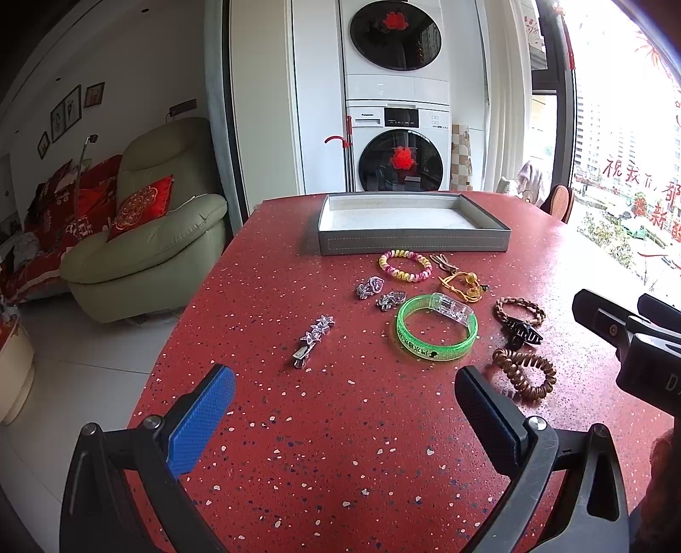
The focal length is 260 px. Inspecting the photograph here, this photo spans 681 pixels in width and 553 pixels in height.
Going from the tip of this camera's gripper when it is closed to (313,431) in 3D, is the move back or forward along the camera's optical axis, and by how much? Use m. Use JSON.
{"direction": "forward", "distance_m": 0.027}

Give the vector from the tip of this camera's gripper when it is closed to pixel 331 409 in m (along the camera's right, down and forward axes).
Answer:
(-0.008, 0.049, 0.042)

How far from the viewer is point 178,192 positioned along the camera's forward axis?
119.4 cm

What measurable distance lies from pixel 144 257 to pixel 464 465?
1.16 metres

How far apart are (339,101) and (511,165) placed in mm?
981

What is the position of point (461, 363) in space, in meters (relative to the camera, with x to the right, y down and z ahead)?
(0.097, 0.059, 0.195)

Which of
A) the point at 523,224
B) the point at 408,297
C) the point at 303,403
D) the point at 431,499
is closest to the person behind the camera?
the point at 431,499

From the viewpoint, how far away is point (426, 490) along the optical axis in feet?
0.38

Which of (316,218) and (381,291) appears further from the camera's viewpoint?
(316,218)

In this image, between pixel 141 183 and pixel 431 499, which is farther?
pixel 141 183

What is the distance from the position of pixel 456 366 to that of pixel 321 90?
4.804 ft

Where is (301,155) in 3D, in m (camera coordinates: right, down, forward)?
(-0.231, -0.750, 1.305)

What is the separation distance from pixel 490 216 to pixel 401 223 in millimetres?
162

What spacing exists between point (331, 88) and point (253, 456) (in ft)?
5.00

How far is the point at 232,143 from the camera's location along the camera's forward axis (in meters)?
0.98

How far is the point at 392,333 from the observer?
0.759 feet

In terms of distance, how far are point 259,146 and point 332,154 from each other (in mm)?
462

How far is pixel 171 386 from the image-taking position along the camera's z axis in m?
0.19

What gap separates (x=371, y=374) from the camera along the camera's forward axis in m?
0.20

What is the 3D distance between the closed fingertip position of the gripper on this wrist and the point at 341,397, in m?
0.07

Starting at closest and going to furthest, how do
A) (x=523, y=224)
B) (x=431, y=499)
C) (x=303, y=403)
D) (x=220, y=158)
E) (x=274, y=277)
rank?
(x=431, y=499)
(x=303, y=403)
(x=274, y=277)
(x=523, y=224)
(x=220, y=158)

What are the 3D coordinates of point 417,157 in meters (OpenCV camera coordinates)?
(0.416, -0.751, 1.304)

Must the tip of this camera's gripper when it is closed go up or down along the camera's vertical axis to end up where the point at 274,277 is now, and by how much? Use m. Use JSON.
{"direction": "up", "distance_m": 0.052}

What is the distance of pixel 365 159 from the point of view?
4.286ft

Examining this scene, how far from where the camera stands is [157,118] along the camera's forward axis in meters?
1.37

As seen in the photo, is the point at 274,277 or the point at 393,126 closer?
the point at 274,277

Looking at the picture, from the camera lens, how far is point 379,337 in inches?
9.02
